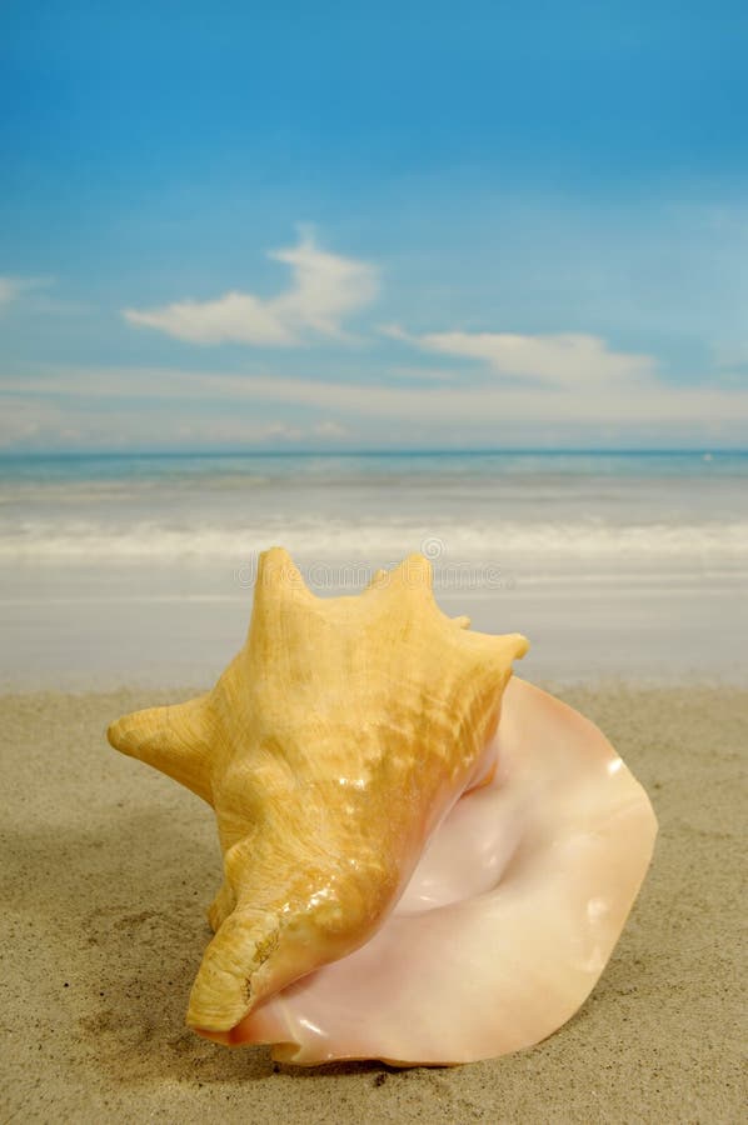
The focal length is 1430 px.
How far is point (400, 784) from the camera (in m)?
0.433
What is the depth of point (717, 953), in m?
0.489
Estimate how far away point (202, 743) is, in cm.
47.0
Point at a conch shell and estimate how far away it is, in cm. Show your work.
Location: (398, 833)
Edges: (259, 566), (529, 1043)
Size in pixels = √((529 − 259)² + (1043 − 566)²) = 548 px
True size ≈ 17.0 cm
Distance = focal length × true size / size in pixels = 1430 × 17.0 / 548 = 44.4 cm
